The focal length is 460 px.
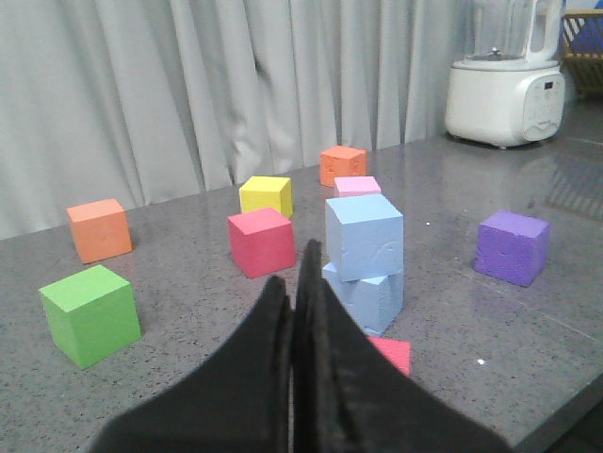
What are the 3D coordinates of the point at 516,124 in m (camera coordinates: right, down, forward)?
(0.443, -0.168, 0.962)

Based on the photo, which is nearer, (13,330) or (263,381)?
(263,381)

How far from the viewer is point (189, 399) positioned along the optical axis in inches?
2.54

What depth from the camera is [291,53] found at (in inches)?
33.73

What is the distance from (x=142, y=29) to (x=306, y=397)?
71.8 cm

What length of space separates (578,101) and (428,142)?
69.5cm

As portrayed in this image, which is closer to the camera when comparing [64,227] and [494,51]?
[64,227]

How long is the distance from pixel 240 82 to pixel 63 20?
0.281 metres

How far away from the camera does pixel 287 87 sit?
871 millimetres

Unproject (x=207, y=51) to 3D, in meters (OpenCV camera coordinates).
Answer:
(-0.160, -0.261, 0.787)

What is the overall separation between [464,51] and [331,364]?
118.8cm

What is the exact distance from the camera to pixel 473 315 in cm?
46.9

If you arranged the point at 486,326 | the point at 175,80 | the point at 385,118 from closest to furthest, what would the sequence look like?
the point at 486,326, the point at 175,80, the point at 385,118

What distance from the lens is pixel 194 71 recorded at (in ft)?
2.483

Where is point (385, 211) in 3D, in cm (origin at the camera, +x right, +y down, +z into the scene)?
(7.7, 0.6, 42.5)

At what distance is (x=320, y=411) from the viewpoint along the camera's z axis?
0.238ft

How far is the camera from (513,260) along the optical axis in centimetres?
51.3

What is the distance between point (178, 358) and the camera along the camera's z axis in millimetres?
427

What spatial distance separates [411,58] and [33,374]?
35.91 inches

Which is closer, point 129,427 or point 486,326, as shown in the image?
point 129,427

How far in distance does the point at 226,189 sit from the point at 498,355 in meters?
0.559

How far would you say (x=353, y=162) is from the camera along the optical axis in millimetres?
808

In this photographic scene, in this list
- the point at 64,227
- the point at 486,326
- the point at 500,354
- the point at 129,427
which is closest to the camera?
the point at 129,427
